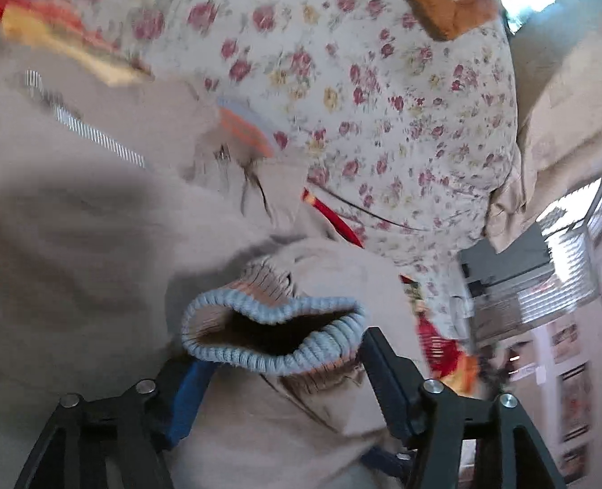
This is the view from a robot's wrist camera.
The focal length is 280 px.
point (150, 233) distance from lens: 0.119 metres
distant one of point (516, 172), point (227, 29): point (516, 172)
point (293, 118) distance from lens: 0.273 metres
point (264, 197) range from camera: 0.210 metres
